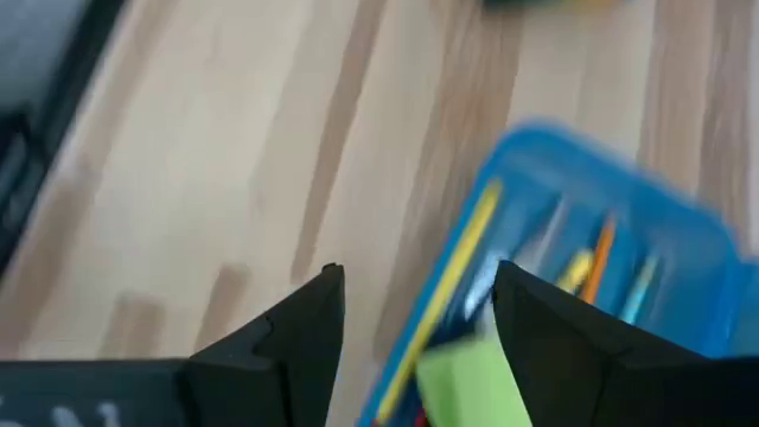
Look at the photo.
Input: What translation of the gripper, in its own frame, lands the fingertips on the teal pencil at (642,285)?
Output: right 13.6 centimetres, down 5.8 centimetres and forward 9.4 centimetres
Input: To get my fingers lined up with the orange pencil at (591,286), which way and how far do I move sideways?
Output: right 10.4 centimetres
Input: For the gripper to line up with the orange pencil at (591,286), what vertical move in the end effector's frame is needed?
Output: down 5.5 centimetres
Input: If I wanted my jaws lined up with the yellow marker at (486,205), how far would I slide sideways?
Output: right 4.4 centimetres
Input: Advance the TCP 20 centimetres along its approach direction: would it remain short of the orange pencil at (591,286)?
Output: nope
